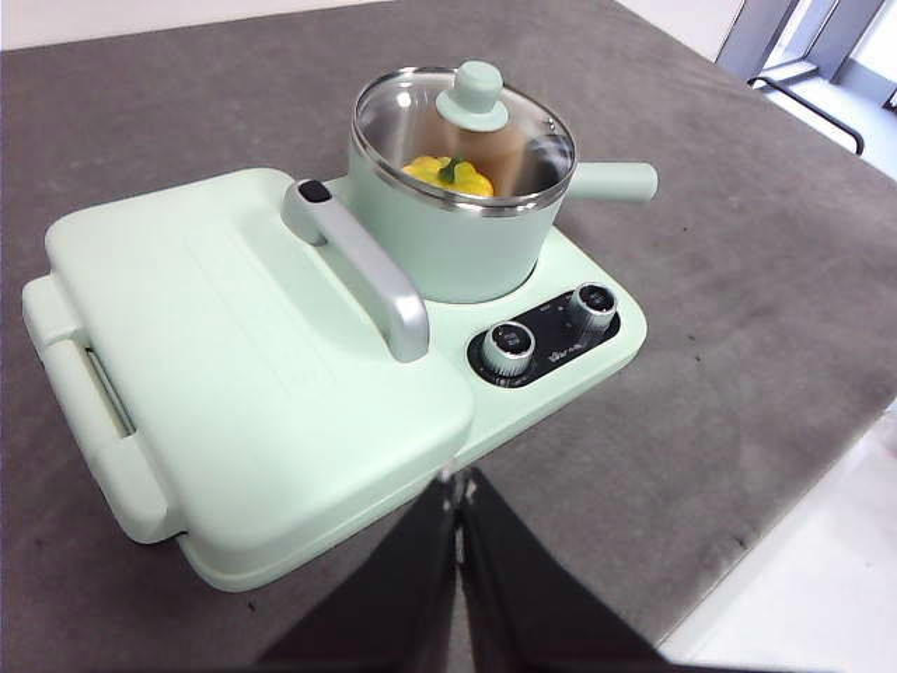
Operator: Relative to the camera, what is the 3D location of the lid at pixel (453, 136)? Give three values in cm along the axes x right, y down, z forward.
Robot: (-0.4, -13.6, 43.0)
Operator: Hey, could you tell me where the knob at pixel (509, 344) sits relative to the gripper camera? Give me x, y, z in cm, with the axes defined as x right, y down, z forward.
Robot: (3.3, 0.5, 41.7)
